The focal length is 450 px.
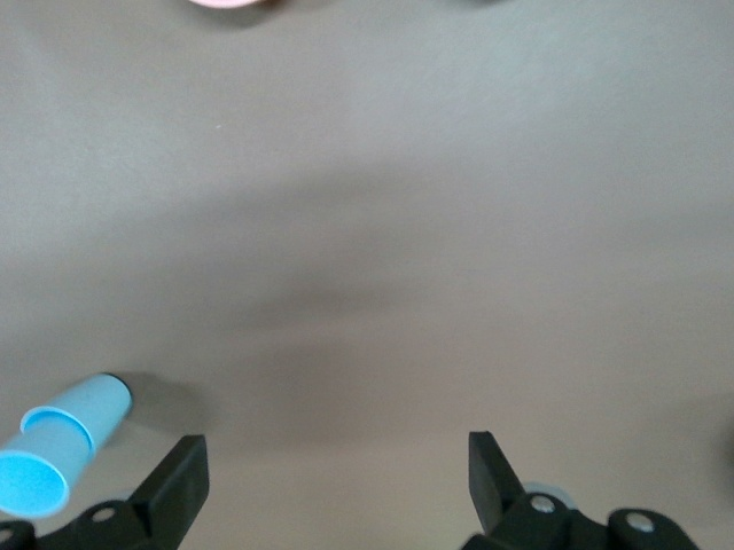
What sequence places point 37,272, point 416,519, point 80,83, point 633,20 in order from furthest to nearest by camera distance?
1. point 416,519
2. point 37,272
3. point 80,83
4. point 633,20

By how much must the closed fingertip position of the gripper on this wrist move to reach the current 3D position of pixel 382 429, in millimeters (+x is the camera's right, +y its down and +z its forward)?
(25, 112, 336)

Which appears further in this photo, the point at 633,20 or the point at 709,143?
the point at 709,143

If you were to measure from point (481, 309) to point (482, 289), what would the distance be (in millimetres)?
22

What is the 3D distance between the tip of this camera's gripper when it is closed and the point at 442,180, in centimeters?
29.2

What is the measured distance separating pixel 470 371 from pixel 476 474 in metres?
0.34

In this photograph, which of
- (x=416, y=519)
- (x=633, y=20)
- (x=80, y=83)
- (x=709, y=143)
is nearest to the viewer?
(x=633, y=20)

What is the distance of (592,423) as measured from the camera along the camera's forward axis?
1.549 ft

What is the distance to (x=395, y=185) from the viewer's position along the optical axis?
41.0 cm

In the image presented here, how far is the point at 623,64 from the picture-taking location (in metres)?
0.36

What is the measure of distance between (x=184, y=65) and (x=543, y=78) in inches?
12.29

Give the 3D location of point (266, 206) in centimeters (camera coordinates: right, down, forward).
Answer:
(-10.0, -6.8, 42.8)

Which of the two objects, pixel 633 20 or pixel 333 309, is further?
pixel 333 309

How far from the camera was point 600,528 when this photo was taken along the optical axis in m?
0.10

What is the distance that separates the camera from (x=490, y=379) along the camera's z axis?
0.47 metres

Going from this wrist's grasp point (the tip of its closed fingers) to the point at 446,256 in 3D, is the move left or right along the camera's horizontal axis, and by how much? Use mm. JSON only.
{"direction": "right", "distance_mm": 85}

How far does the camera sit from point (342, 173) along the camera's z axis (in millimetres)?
411

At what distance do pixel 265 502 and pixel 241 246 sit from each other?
1.088 feet

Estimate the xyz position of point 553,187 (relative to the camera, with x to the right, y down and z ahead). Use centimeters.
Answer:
(16.4, -8.0, 39.6)

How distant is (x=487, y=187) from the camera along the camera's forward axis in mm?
402

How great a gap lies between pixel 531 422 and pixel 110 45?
0.55 metres

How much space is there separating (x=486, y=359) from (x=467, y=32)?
305 mm

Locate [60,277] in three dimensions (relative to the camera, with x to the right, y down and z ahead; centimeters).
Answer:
(-33.5, 0.1, 47.5)

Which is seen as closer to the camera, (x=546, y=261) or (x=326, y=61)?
(x=326, y=61)

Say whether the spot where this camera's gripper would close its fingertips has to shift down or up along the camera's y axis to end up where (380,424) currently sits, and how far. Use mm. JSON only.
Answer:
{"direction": "down", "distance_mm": 107}

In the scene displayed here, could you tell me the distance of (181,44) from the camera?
386 mm

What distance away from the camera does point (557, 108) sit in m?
0.37
